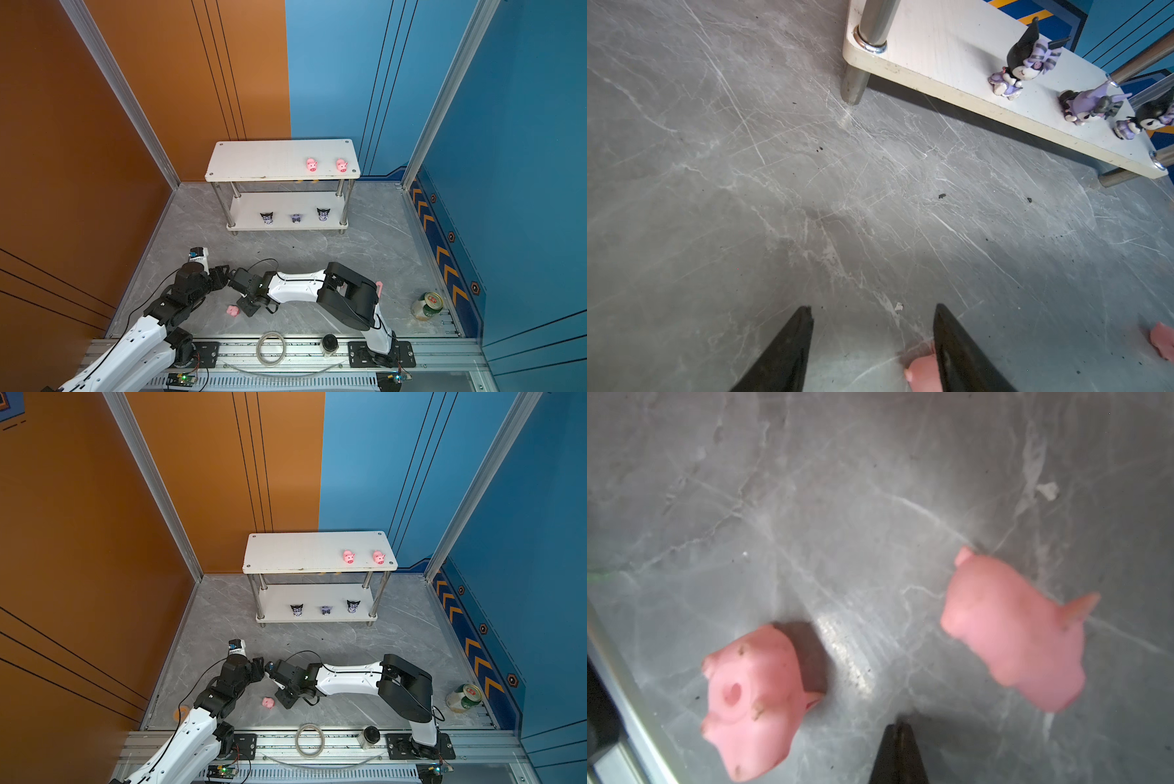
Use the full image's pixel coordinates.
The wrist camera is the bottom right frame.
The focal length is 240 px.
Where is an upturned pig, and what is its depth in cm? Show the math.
Location: (753, 699)
Edge pixels: (725, 647), (791, 747)
Size in pixels = √((791 - 725)² + (747 - 647)²) = 120 px
Physical size ≈ 4.0 cm
Depth = focal length × physical size / size in pixels = 240 × 4.0 / 120 = 8.0 cm
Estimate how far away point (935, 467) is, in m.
0.094
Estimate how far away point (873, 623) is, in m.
0.099
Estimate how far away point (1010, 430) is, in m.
0.089
